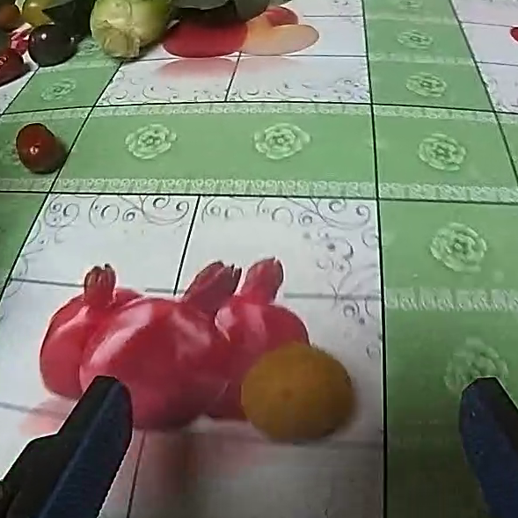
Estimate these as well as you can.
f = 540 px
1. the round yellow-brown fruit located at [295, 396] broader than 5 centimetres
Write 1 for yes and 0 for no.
0
